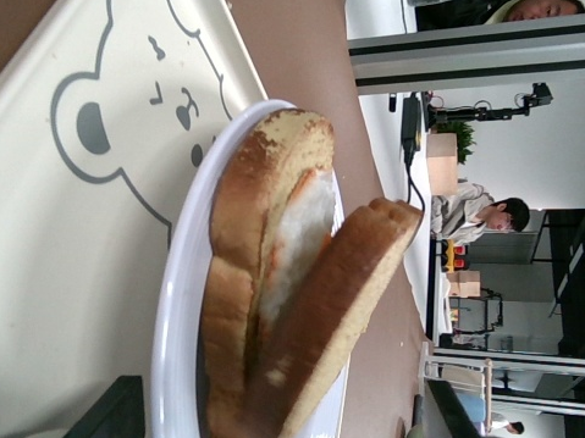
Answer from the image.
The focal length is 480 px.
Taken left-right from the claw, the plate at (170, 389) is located 33 mm to the left.
